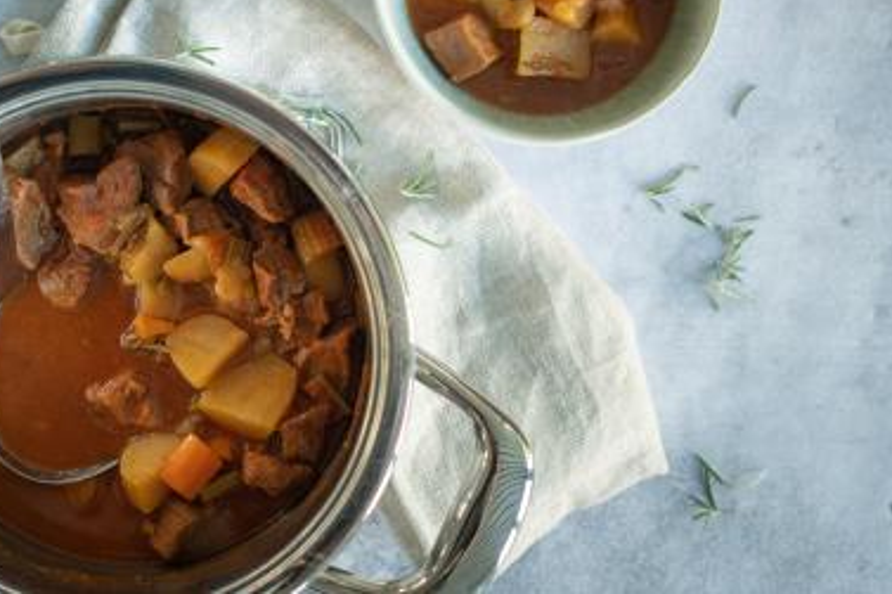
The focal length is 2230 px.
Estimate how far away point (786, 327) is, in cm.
108.9
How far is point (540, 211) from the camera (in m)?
1.06
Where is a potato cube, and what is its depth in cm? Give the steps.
Location: (251, 396)
Edges: (204, 415), (296, 375)
Apparent span = √((296 − 204)² + (415 − 375)²) = 100 px
True span ≈ 4.3 cm
Depth = focal length × true span / apparent span = 2230 × 4.3 / 100 = 95.9 cm
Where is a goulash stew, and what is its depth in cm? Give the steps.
Location: (143, 337)
Edges: (20, 147), (261, 521)
Apparent span = √((261 − 20)² + (521 − 147)²) = 445 px
True span ≈ 19.2 cm
Depth = focal length × true span / apparent span = 2230 × 19.2 / 445 = 96.2 cm
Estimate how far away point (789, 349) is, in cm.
108.9
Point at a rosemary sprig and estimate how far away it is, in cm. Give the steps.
Location: (729, 261)
Edges: (718, 308), (741, 218)
Apparent span = √((741 − 718)² + (308 − 218)²) = 93 px
True span ≈ 4.5 cm
Depth = focal length × true span / apparent span = 2230 × 4.5 / 93 = 107.9 cm
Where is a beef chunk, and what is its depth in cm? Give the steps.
Location: (102, 204)
Edges: (81, 244), (128, 157)
Apparent span = √((128 − 81)² + (244 − 157)²) = 99 px
True span ≈ 4.2 cm
Depth = focal length × true span / apparent span = 2230 × 4.2 / 99 = 94.6 cm
